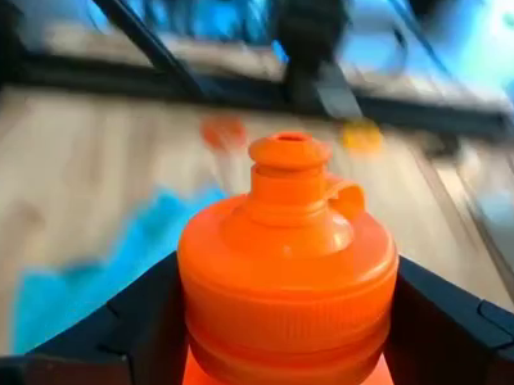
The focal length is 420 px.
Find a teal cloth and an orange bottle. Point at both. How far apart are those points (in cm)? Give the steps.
Teal cloth: at (61, 295), depth ≈ 29.7 cm
Orange bottle: at (289, 257), depth ≈ 7.8 cm
Gap across the image ≈ 15.3 cm
Depth gap = 29.7 − 7.8 = 21.9 cm
Straight-line distance = √(gap across the image² + depth gap²) = √(15.3² + 21.9²) = 26.7 cm
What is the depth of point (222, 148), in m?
0.496
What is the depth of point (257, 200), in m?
0.085
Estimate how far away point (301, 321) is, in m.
0.072
